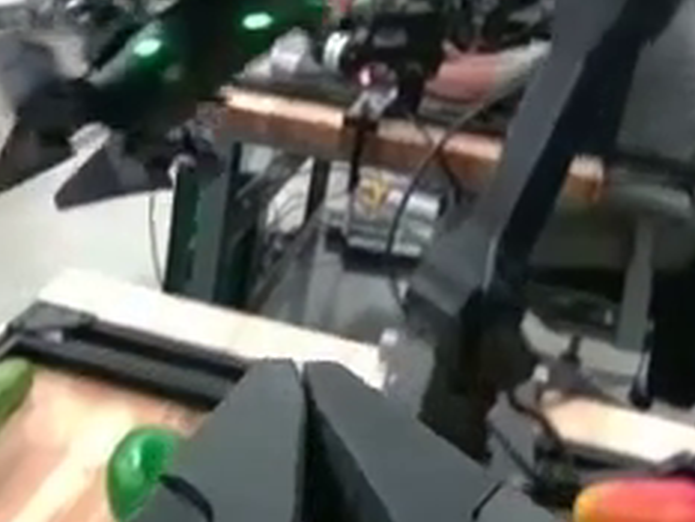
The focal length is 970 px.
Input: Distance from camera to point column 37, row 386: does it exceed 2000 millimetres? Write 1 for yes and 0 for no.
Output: 0
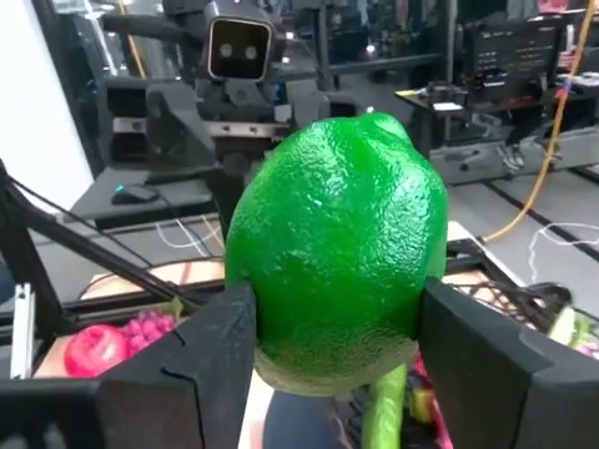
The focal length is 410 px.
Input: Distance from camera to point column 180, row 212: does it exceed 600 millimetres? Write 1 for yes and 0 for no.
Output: 1
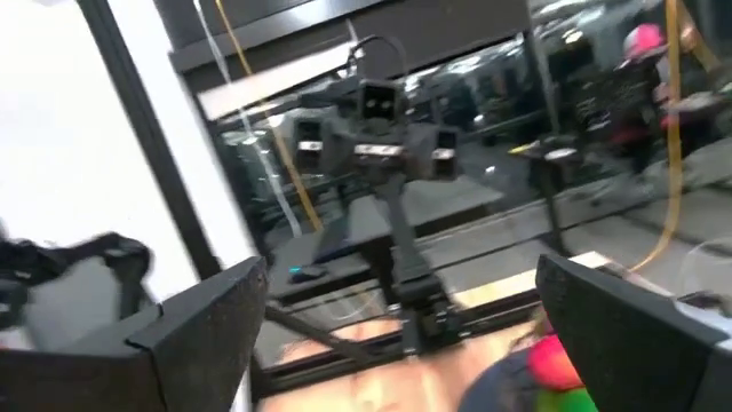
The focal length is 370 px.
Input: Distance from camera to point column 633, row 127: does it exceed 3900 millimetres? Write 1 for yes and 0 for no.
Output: 0
